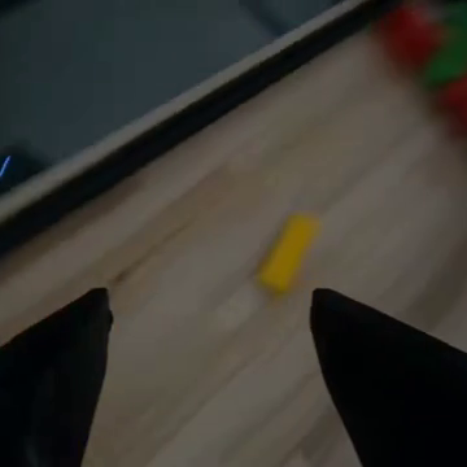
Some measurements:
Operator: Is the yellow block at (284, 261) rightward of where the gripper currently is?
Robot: Yes
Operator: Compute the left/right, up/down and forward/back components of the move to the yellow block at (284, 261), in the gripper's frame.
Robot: Right 7.8 centimeters, then down 8.5 centimeters, then forward 23.2 centimeters
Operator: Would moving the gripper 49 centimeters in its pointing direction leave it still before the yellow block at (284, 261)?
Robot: No
